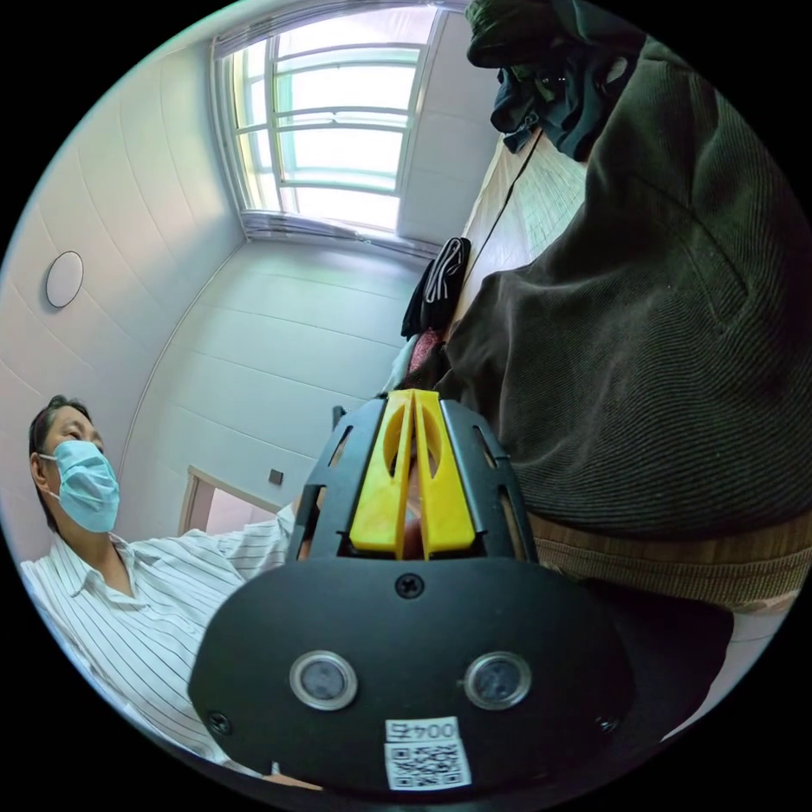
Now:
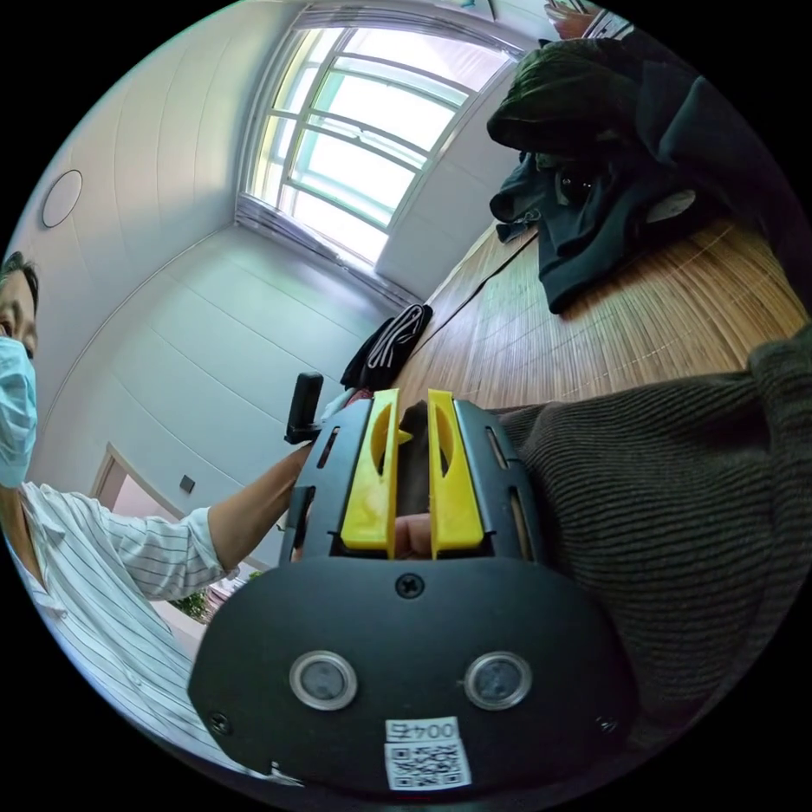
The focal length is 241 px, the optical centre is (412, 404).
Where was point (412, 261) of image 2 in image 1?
[430, 214]
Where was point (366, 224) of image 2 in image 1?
[373, 195]
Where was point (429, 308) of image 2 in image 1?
[466, 240]
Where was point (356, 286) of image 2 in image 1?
[384, 255]
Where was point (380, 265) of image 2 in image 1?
[401, 228]
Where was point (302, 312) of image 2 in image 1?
[341, 293]
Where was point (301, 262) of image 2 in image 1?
[323, 250]
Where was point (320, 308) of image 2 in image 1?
[356, 285]
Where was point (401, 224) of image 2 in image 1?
[407, 182]
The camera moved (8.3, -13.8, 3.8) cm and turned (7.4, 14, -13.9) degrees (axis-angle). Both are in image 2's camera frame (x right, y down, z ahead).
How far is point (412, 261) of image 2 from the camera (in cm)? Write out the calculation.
In image 1: (430, 214)
Lens distortion: too large to triangulate
Depth by eye ≈ 211.0 cm
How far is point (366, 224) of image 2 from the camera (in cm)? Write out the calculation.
In image 1: (373, 195)
Lens distortion: too large to triangulate
Depth by eye ≈ 201.7 cm
